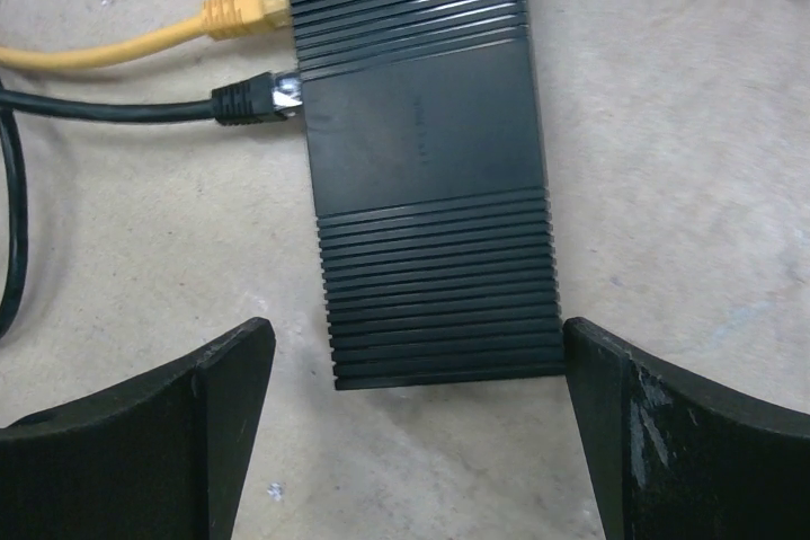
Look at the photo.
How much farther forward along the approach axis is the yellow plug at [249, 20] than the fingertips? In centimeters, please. 7.8
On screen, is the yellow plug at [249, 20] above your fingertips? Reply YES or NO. YES
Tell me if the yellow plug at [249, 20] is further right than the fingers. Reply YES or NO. NO
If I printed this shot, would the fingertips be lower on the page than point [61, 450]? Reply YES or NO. NO
